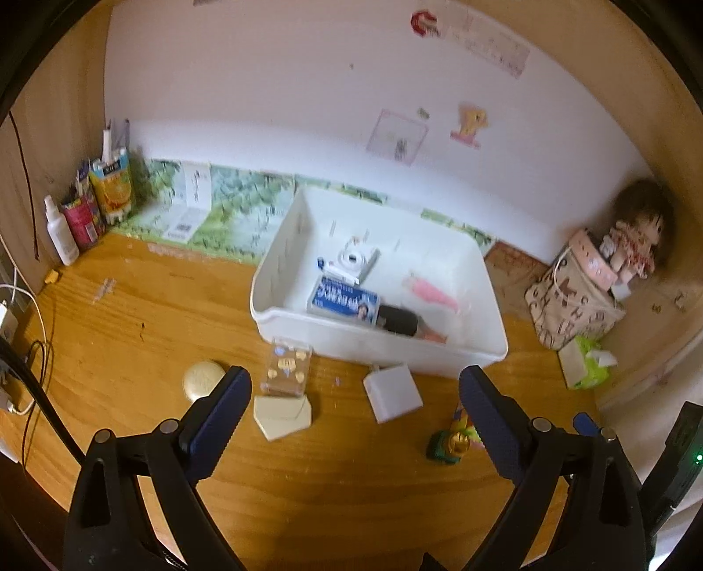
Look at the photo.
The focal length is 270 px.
Operator: In terms of distance to the camera, which is greater: the surface at column 519, row 239 or the surface at column 526, row 184?
Robot: surface at column 519, row 239
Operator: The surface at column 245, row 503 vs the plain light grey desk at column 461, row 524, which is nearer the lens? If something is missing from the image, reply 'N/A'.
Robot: N/A
Operator: Give the pixel coordinates of the wooden desk. If something is missing from the image, reply 'N/A'.
Robot: column 132, row 334
